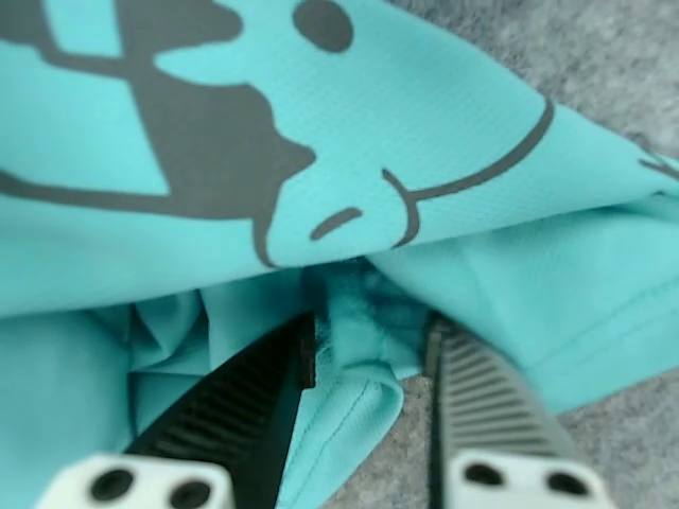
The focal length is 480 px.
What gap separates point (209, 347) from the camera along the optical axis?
12.6 centimetres

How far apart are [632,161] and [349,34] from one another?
0.058 meters

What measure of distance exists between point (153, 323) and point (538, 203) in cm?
9.0

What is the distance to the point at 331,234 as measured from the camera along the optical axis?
81 millimetres

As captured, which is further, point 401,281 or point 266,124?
point 401,281

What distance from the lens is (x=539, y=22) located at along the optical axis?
0.106 m

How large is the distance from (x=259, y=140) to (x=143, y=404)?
84mm

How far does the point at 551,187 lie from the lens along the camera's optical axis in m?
0.086

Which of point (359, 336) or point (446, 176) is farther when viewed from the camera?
point (359, 336)

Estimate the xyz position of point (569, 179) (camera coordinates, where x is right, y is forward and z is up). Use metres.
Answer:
(0.042, 0.087, 0.013)

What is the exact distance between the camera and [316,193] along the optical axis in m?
0.079

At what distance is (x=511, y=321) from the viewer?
10.6cm

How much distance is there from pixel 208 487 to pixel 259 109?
58 mm

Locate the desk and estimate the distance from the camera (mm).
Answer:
(627,63), 110 mm

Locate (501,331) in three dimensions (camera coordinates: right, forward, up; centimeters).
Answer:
(3.7, 10.7, -1.8)

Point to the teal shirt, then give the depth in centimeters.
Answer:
(446, 138), 8.0 centimeters

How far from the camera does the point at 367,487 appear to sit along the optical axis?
0.155 metres

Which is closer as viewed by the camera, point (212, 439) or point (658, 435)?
point (212, 439)

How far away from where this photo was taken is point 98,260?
78 mm
